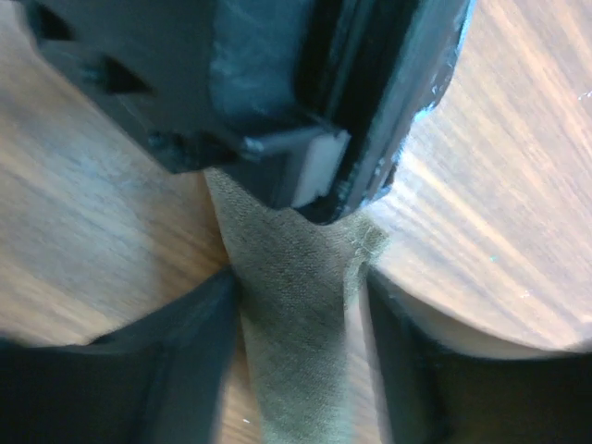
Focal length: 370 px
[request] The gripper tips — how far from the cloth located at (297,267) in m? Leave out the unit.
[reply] 0.005
